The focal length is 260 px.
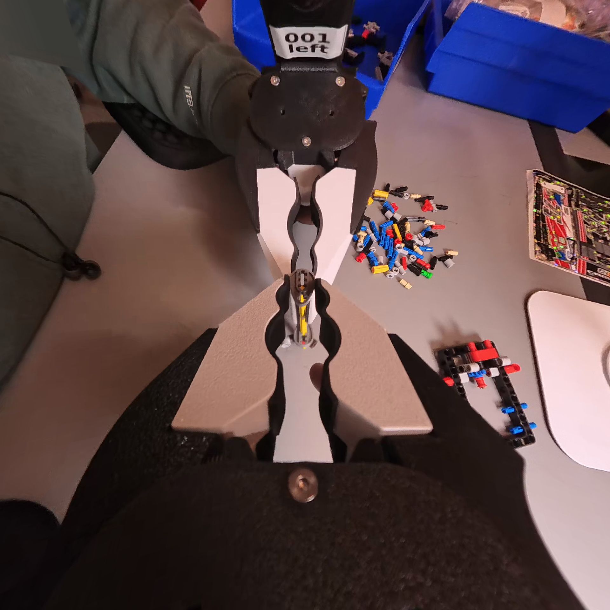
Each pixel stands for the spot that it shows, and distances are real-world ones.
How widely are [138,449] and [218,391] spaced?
2.1cm

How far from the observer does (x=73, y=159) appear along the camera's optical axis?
8.82 inches

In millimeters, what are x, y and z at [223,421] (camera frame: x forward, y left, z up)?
(65, 21, -29)

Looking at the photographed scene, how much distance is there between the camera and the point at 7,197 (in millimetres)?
174

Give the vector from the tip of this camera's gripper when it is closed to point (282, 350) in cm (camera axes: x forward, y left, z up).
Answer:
(7.0, 2.0, -5.4)

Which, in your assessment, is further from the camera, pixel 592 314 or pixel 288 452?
pixel 592 314

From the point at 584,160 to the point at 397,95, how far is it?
0.307 m

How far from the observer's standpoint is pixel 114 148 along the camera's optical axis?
0.927ft

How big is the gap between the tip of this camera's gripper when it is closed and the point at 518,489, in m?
0.121

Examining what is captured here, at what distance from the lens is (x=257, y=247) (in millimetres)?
260

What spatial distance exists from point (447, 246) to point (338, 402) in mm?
288

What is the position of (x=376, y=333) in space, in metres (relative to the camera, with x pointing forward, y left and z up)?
(0.094, -0.026, -0.011)

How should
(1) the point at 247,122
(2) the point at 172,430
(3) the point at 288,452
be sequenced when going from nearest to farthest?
(2) the point at 172,430
(1) the point at 247,122
(3) the point at 288,452

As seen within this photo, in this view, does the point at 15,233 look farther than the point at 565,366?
No

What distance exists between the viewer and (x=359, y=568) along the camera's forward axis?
0.131ft

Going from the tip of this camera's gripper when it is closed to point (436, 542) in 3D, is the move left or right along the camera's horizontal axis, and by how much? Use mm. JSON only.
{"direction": "right", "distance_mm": 22}

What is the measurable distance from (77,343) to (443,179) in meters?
0.434

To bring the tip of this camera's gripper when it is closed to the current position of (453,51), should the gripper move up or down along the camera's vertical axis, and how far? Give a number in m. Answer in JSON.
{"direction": "up", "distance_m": 0.341}

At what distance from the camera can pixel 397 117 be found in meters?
0.378

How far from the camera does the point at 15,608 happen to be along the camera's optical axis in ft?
0.438

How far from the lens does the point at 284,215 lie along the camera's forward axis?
0.164 m

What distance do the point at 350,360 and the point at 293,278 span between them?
0.265 feet

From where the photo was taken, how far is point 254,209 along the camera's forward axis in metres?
0.164

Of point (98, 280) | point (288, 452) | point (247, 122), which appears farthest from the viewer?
point (98, 280)

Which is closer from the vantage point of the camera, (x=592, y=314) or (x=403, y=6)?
(x=592, y=314)

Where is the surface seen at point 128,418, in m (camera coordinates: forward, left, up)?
(0.065, 0.045, -0.029)

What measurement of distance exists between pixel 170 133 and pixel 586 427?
0.497 m
